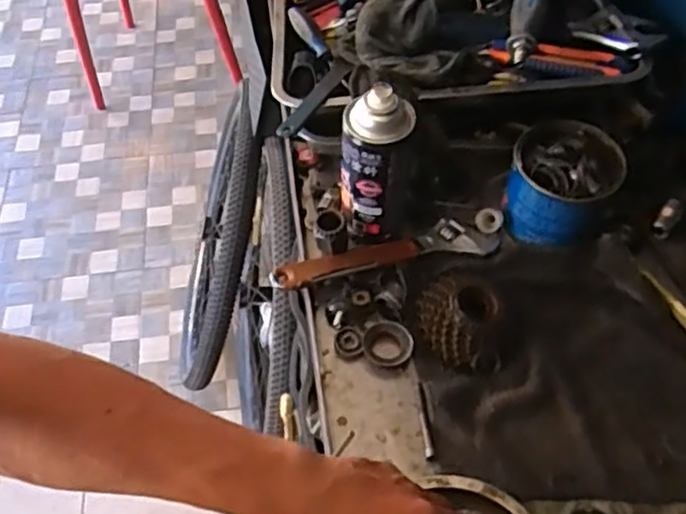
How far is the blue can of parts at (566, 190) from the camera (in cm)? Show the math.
Endpoints: (565, 119), (565, 245)
Actual span ~ 12.6 cm
Apparent span = 245 - 119 = 126 px
Focal length ~ 670 px
Distance from the camera = focal length * actual span / apparent span = 670 * 12.6 / 126 = 67.0 cm
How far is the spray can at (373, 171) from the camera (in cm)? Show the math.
Endpoints: (381, 82), (372, 242)
Actual span ~ 15.1 cm
Apparent span = sqrt((381 - 372)**2 + (242 - 82)**2) = 160 px
Distance from the camera = focal length * actual span / apparent span = 670 * 15.1 / 160 = 63.2 cm
